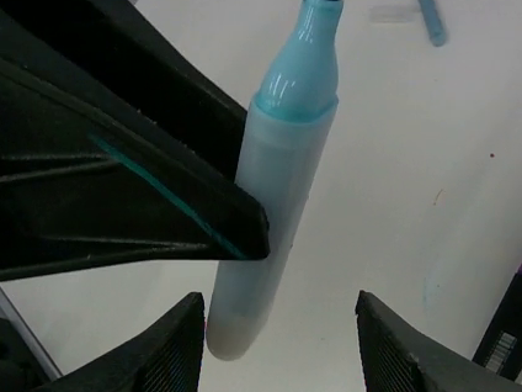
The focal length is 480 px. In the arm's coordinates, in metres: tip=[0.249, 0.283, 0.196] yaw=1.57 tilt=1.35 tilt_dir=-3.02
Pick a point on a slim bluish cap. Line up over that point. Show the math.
Slim bluish cap: pixel (426, 4)
Going straight down, the gripper lands at: (279, 306)
Offset right in the image ≈ 0.045 m
Offset up in the image ≈ 0.295 m
Image right, in the arm's axes = (cos(yaw), sin(yaw)) = (cos(1.57), sin(1.57)) = (0.001, 1.000)
Image up, in the arm's axes = (-sin(yaw), cos(yaw)) = (-1.000, 0.001)
Move = offset right × image right + offset up × image up = 0.045 × (0.001, 1.000) + 0.295 × (-1.000, 0.001) = (-0.295, 0.045) m
New position = tip + move = (0.249, 0.283) + (-0.295, 0.045) = (-0.046, 0.328) m
Distance to move = √((-0.295)² + 0.045²) = 0.298 m
Lined up already (within 0.02 m)? 0.298 ≥ 0.02, so no
